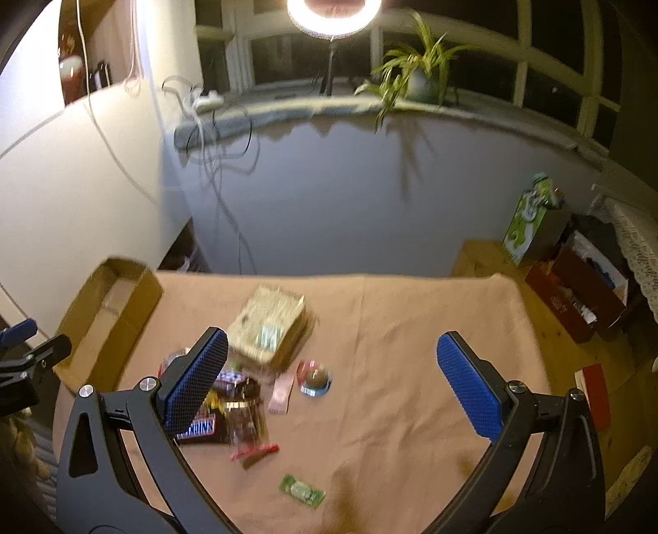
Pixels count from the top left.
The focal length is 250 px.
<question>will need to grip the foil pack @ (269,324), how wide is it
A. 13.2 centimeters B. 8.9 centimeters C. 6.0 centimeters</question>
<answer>B.</answer>
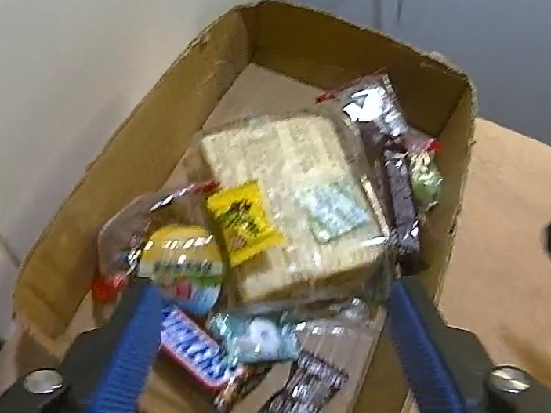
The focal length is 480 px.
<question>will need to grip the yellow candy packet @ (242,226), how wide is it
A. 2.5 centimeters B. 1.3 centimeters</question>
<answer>A.</answer>
